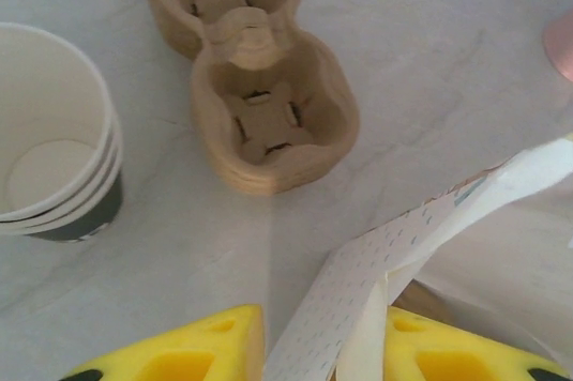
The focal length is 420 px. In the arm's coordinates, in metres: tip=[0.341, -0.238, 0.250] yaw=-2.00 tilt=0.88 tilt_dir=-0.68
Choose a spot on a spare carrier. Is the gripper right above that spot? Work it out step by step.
Spare carrier: at (242, 49)
Where the gripper would land: (221, 336)
Error right in the image ~ -0.005 m, ignoring height (the point only appears right of the landing spot because of the viewpoint)
Error up in the image ~ 0.179 m
Image right, in the arm's axes = (cos(yaw), sin(yaw)) = (cos(-2.00), sin(-2.00)) = (-0.416, -0.909)
Image up, in the arm's axes = (-sin(yaw), cos(yaw)) = (0.909, -0.416)
Move = error right * image right + error up * image up = -0.005 * (-0.416, -0.909) + 0.179 * (0.909, -0.416) = (0.165, -0.070) m
Target = tip + move = (0.341, -0.238) + (0.165, -0.070) = (0.506, -0.308) m
Length of the move = sqrt(0.165**2 + (-0.070)**2) = 0.179 m
Lined up (within 0.02 m)? 0.179 >= 0.02, so no
